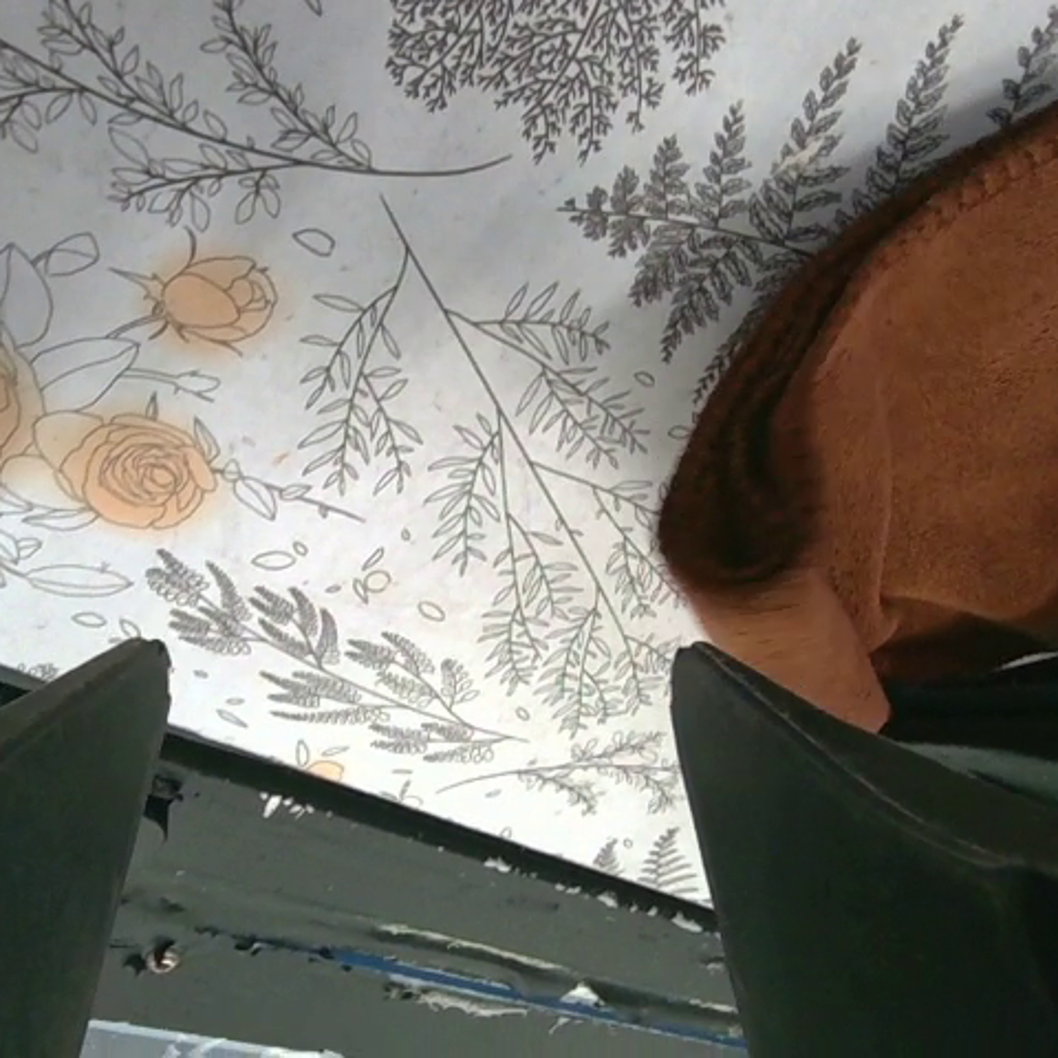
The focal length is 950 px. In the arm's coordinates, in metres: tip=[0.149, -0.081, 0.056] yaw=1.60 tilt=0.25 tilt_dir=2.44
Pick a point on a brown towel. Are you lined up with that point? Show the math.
Brown towel: pixel (1030, 428)
Spot straight below the gripper: (374, 462)
Gap right in the picture ≈ 0.137 m
Gap up in the picture ≈ 0.002 m
Picture right, in the arm's axes = (cos(yaw), sin(yaw)) = (cos(1.60), sin(1.60)) = (-0.029, 1.000)
Picture up, in the arm's axes = (-sin(yaw), cos(yaw)) = (-1.000, -0.029)
Move = gap right × picture right + gap up × picture up = 0.137 × (-0.029, 1.000) + 0.002 × (-1.000, -0.029) = (-0.006, 0.137) m
Target = tip + move = (0.149, -0.081) + (-0.006, 0.137) = (0.143, 0.056) m
Distance to move = √((-0.006)² + 0.137²) = 0.137 m
Lined up (within 0.02 m)? 0.137 ≥ 0.02, so no
